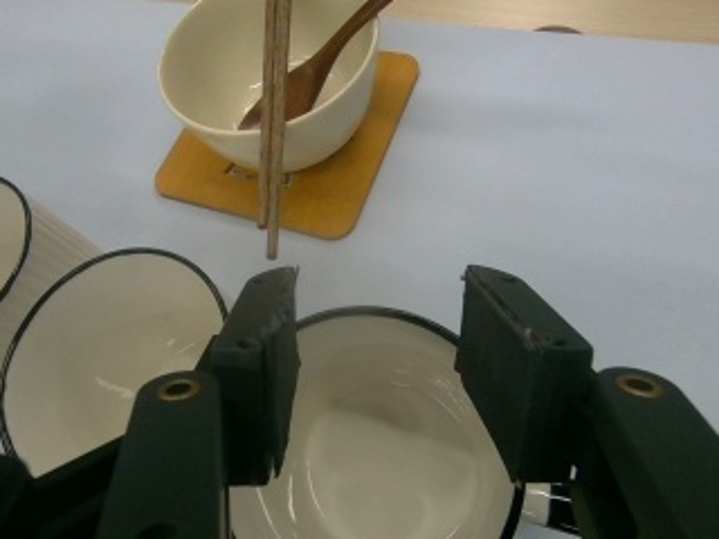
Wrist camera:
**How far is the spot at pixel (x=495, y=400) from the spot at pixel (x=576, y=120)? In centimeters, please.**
24.8 centimeters

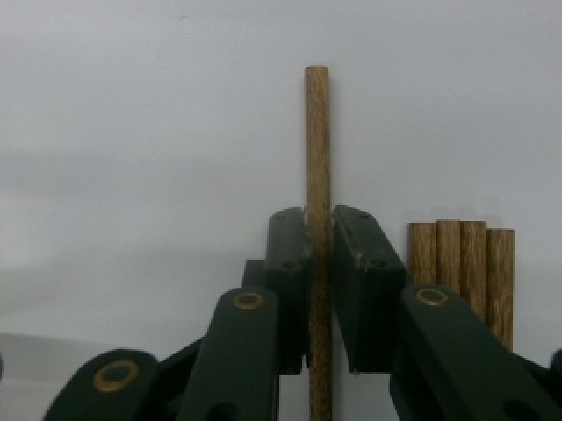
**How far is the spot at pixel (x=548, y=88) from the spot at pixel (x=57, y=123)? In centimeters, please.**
15.3 centimeters

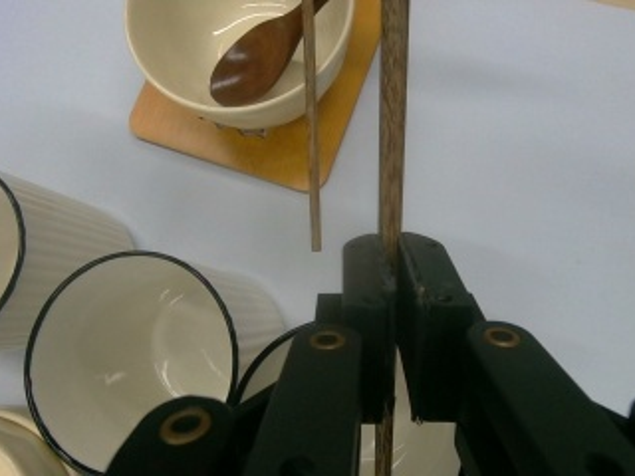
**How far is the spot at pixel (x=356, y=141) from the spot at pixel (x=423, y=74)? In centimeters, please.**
6.3 centimeters

